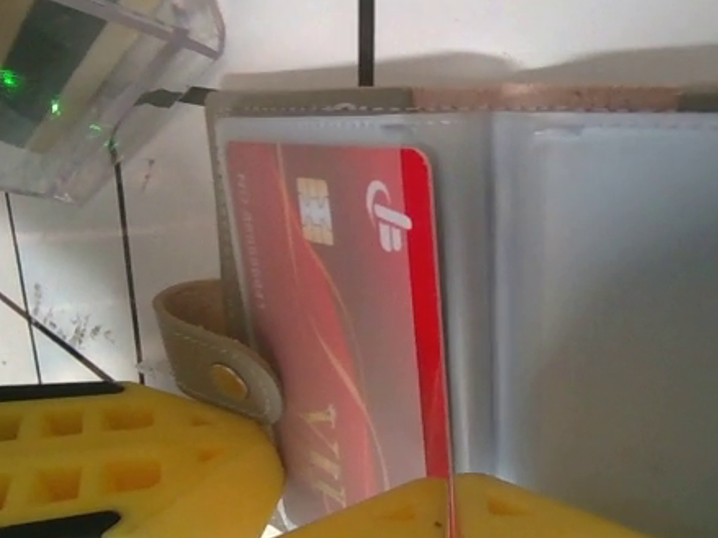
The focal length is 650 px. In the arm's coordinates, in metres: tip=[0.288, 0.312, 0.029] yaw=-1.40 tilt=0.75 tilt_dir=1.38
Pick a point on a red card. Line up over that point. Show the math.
Red card: at (331, 221)
Spot straight below the gripper: (490, 482)
Offset right in the picture ~ -0.028 m
Offset up in the picture ~ 0.039 m
Picture right, in the arm's axes = (cos(yaw), sin(yaw)) = (cos(-1.40), sin(-1.40)) = (0.170, -0.985)
Picture up, in the arm's axes = (-sin(yaw), cos(yaw)) = (0.985, 0.170)
Move = offset right * picture right + offset up * picture up = -0.028 * (0.170, -0.985) + 0.039 * (0.985, 0.170) = (0.034, 0.034) m
Goal = tip + move = (0.288, 0.312) + (0.034, 0.034) = (0.322, 0.346) m
Length of the move = sqrt(0.034**2 + 0.034**2) = 0.048 m
Already lined up (within 0.02 m)? 0.048 >= 0.02, so no
